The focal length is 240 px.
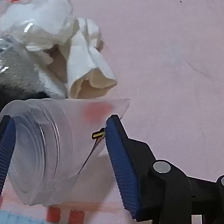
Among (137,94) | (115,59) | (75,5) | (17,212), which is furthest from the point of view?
(75,5)

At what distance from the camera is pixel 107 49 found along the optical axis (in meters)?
0.285

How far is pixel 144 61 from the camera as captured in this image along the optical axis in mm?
265

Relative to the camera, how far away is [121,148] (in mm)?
98

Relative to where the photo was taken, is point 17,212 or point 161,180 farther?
point 17,212

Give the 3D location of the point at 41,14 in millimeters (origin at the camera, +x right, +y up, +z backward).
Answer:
(-66, 92, -207)

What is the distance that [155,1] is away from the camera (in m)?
0.316

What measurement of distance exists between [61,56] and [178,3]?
0.182 metres

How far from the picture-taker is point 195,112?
0.727ft

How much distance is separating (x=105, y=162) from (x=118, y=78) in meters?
0.094

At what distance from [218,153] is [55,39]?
187 mm

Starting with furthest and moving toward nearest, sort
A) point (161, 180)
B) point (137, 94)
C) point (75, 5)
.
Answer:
point (75, 5) → point (137, 94) → point (161, 180)

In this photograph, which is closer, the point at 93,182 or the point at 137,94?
the point at 93,182

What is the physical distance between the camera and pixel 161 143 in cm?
21.3

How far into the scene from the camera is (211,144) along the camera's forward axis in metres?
0.203

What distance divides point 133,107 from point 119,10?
0.164 metres

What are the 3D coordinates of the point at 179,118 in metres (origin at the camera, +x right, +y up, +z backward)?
(0.064, -0.008, -0.222)

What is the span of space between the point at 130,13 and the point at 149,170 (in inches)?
10.91

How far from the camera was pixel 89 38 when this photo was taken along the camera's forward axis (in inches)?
9.90

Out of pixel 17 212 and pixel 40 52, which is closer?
pixel 17 212

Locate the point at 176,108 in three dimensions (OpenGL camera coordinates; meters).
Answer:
(0.063, 0.002, -0.228)

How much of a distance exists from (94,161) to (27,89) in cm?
9.2

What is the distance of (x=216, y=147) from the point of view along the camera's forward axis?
0.201 meters
